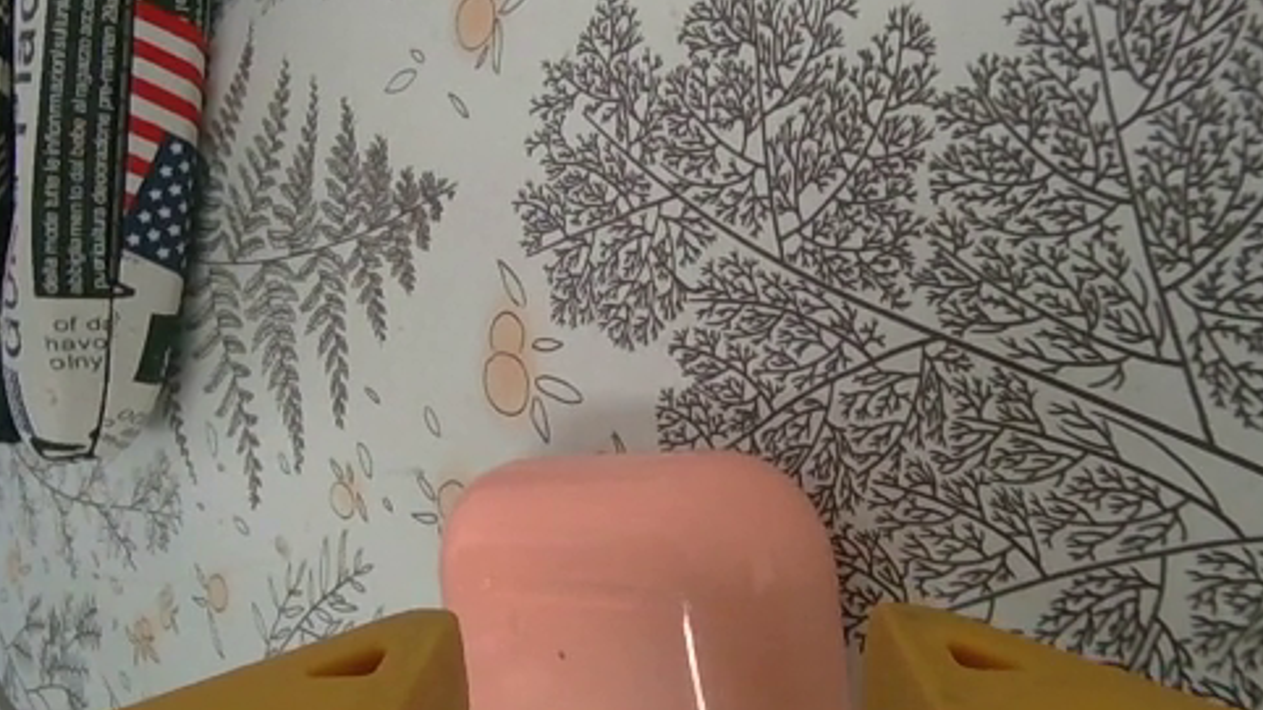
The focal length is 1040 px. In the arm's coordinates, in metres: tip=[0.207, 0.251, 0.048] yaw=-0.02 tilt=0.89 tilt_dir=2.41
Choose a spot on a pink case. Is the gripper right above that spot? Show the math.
Pink case: pixel (638, 669)
Where the gripper would land: (781, 626)
Error right in the image ≈ -0.016 m
Error up in the image ≈ -0.006 m
Image right, in the arm's axes = (cos(yaw), sin(yaw)) = (cos(-0.02), sin(-0.02)) = (1.000, -0.020)
Image up, in the arm's axes = (-sin(yaw), cos(yaw)) = (0.020, 1.000)
Move = error right × image right + error up × image up = -0.016 × (1.000, -0.020) + (-0.006) × (0.020, 1.000) = (-0.016, -0.006) m
Goal = tip + move = (0.207, 0.251) + (-0.016, -0.006) = (0.191, 0.245) m
Distance to move = √((-0.016)² + (-0.006)²) = 0.017 m
Lined up (within 0.02 m)? 0.017 < 0.02, so yes
